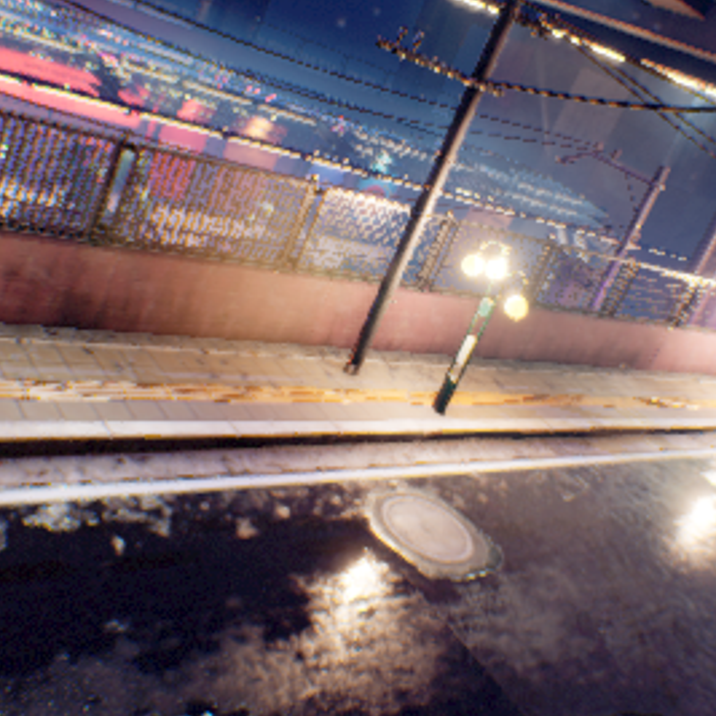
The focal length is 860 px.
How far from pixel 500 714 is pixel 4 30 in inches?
711

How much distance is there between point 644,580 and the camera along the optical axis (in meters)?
10.1

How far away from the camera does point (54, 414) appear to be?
26.7 feet

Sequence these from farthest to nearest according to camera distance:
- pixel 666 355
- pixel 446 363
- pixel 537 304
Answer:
pixel 666 355 > pixel 537 304 > pixel 446 363

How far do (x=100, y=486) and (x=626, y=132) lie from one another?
32302 mm

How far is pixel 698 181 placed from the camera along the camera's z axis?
3594 cm

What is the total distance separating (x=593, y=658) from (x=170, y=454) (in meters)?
4.50

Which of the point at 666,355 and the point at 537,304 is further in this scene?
the point at 666,355

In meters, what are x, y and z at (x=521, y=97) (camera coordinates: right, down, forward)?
(7.87, -12.51, 39.29)

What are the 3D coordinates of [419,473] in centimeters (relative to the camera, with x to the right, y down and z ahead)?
(77, 130, 1033)

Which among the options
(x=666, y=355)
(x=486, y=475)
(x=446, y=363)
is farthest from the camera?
(x=666, y=355)

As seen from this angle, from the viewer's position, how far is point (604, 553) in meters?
10.3

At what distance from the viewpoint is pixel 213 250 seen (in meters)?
10.1

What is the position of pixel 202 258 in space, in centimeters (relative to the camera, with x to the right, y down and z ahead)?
(-181, -124, 1027)

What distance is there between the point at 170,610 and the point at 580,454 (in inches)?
303

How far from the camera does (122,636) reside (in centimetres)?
642

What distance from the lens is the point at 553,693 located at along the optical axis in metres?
7.69

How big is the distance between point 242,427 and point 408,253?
3.26 metres

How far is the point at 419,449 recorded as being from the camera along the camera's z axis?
10.9m

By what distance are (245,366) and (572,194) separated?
27662mm

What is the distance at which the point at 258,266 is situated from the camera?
1052 centimetres
